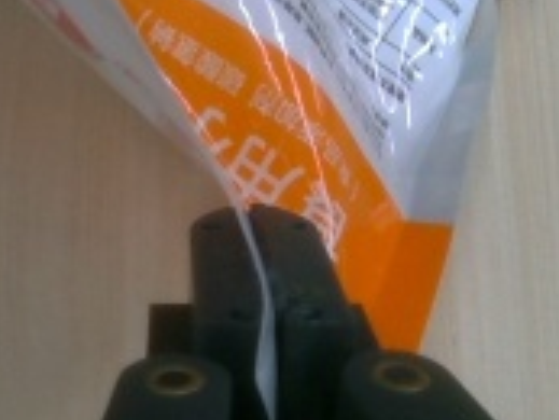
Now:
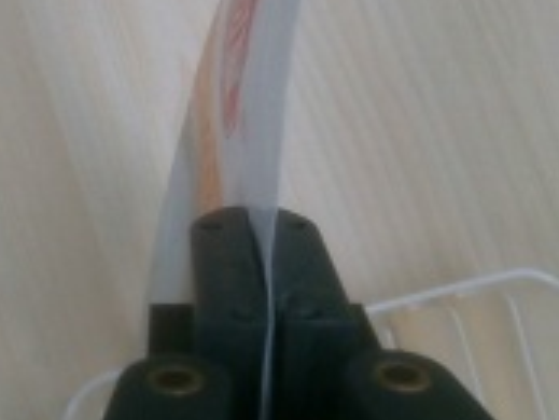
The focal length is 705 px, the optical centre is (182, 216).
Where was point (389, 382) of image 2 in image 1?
on the gripper
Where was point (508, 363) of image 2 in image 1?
out of view
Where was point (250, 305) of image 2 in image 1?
on the gripper
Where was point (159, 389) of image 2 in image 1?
on the gripper
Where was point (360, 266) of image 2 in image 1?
out of view
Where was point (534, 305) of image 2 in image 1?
out of view
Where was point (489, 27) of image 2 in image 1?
out of view
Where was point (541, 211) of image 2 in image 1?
out of view
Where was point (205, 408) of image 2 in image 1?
on the gripper
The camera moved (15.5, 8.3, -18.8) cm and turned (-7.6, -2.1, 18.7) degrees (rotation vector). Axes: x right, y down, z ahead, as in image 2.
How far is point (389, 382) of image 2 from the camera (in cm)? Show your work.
Match in image 1: it moves with the camera, so can't triangulate
Depth ≈ 7.4 cm
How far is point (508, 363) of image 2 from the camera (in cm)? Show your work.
Match in image 1: out of view, so can't triangulate
Depth ≈ 31.7 cm
